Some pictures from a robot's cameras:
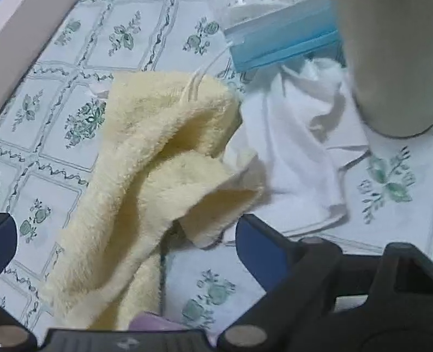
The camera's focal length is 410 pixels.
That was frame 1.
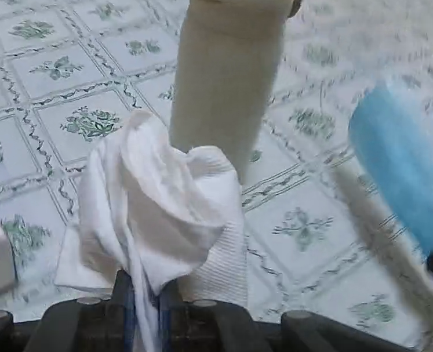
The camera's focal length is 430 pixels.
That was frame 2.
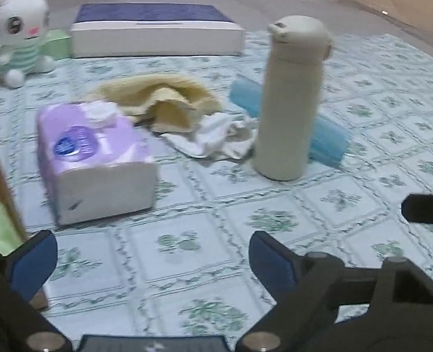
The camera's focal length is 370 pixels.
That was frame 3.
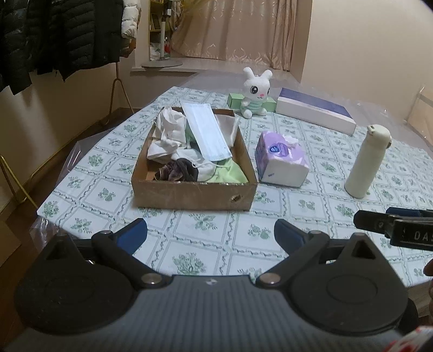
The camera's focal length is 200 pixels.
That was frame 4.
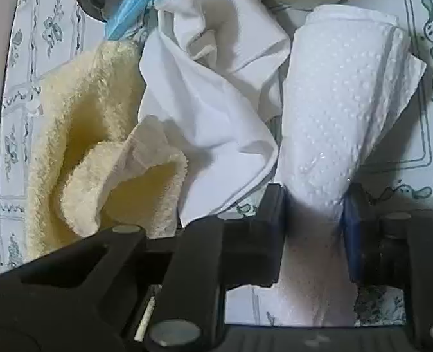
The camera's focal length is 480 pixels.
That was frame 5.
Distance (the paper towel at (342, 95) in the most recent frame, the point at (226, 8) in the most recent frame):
3.1 inches.
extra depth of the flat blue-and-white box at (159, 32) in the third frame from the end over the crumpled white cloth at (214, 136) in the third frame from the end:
8.4 inches.
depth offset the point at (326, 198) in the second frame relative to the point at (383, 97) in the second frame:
2.1 inches.
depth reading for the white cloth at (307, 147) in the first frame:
9.2 inches.
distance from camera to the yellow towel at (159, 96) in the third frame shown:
18.1 inches.
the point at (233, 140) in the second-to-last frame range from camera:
18.5 inches.
